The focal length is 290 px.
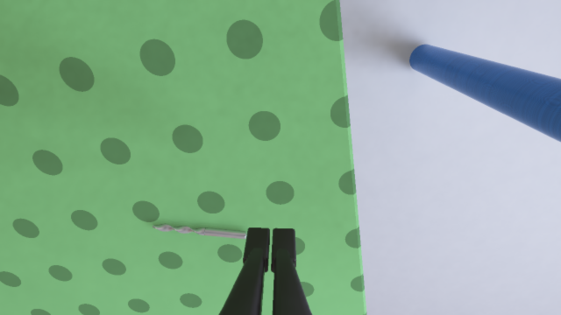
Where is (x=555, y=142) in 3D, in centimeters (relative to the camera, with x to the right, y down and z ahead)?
(107.0, -6.0, 111.6)

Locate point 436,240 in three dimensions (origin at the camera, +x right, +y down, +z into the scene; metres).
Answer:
(0.745, 0.394, 1.364)

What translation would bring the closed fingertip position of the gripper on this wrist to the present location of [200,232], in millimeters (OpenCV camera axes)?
(-48, 17, 68)

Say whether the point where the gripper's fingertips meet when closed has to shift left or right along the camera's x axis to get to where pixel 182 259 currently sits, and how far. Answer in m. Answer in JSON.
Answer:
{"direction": "left", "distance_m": 0.065}

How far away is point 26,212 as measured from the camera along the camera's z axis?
0.611 ft

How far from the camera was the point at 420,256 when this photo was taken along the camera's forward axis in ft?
4.65

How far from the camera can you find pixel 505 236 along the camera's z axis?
1340mm

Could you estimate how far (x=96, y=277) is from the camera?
213mm

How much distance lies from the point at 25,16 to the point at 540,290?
2.15m

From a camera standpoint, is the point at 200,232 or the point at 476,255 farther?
the point at 476,255

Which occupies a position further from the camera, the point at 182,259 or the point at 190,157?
the point at 182,259

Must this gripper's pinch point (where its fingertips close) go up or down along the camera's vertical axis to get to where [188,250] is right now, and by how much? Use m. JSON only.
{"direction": "down", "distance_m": 0.033}

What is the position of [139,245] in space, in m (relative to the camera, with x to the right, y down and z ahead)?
(-0.096, 0.060, 0.196)

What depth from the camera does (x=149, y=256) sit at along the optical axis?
0.20 metres

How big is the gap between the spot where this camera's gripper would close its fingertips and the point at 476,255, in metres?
1.67

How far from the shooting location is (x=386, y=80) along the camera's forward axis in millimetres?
1030

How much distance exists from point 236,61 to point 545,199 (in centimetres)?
161.9

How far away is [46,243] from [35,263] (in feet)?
0.09

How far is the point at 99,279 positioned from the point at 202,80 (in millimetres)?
176

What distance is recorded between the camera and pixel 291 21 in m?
0.13

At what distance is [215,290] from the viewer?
0.21 metres

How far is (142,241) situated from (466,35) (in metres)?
1.14

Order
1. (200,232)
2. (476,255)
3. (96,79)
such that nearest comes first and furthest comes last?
(96,79), (200,232), (476,255)

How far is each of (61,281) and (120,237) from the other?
0.07 metres

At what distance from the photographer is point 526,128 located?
3.590 ft

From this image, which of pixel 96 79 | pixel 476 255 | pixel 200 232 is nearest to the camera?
pixel 96 79
